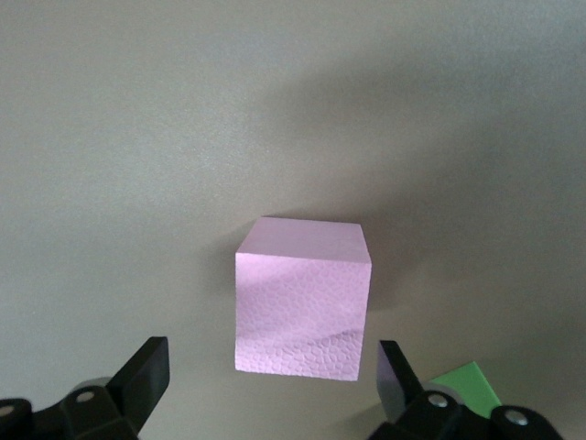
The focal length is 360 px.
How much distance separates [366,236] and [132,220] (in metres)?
0.142

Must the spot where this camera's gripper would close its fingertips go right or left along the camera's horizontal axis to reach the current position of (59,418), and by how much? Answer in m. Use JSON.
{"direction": "left", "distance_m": 0.056}

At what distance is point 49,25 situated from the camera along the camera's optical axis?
18.8 centimetres

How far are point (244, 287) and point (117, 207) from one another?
110mm

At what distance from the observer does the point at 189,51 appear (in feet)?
0.616

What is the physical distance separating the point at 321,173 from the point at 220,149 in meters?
0.059

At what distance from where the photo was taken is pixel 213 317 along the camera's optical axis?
0.757 feet

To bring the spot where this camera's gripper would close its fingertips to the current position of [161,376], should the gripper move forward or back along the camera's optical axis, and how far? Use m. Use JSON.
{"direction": "back", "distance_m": 0.022}

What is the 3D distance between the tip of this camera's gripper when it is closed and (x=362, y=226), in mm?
90

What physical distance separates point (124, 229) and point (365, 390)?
0.189m

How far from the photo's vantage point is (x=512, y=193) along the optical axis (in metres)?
0.198

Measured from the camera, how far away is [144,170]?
20.7cm

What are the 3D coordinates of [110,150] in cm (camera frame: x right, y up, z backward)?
(-10.8, 4.2, -20.4)

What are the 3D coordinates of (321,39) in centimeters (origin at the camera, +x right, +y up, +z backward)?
(1.3, 9.5, -18.2)

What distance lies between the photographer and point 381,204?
0.204 m

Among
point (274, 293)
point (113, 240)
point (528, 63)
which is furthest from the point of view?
point (113, 240)

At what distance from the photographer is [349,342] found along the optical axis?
0.159 m

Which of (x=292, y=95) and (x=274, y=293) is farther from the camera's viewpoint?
(x=292, y=95)

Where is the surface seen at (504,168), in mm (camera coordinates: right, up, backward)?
(115, 31, -195)

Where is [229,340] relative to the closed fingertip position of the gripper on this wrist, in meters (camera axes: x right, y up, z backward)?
(-0.034, -0.015, -0.070)

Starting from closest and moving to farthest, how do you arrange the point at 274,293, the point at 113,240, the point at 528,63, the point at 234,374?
1. the point at 274,293
2. the point at 528,63
3. the point at 113,240
4. the point at 234,374

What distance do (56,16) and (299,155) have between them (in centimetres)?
14.8

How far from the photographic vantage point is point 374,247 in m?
0.212

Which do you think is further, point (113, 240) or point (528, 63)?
point (113, 240)

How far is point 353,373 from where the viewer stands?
163 mm

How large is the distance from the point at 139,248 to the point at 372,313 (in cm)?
15.1
